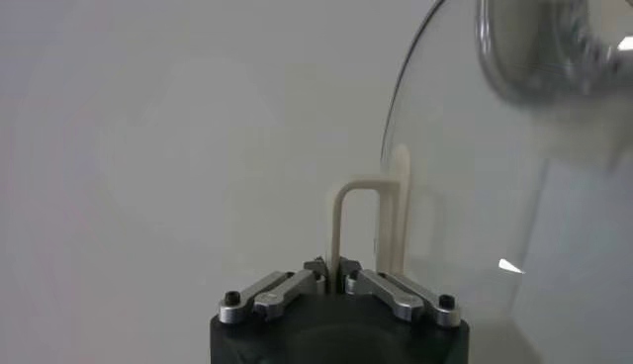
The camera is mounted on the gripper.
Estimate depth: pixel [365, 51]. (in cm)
Approximately 50.2 cm.
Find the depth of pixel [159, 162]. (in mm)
The depth is 596 mm.
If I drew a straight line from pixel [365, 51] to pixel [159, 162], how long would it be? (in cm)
Just about 41.1 cm.
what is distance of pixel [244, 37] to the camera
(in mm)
Depth: 514 mm.
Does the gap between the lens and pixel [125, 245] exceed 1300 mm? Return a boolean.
false
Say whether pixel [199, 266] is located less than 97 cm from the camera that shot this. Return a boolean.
true
